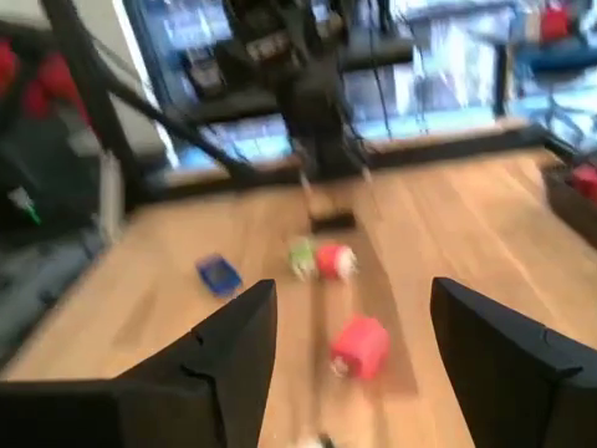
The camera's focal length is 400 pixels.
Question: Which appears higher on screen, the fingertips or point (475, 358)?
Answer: In the camera image, the fingertips appear higher than point (475, 358).

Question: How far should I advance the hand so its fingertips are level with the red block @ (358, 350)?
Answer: 16.6 cm ahead.

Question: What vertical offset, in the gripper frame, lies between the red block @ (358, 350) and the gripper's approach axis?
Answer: Go 14.9 cm down.

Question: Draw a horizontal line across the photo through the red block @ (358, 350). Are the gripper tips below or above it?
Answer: In the photo, the gripper tips are above the red block @ (358, 350).

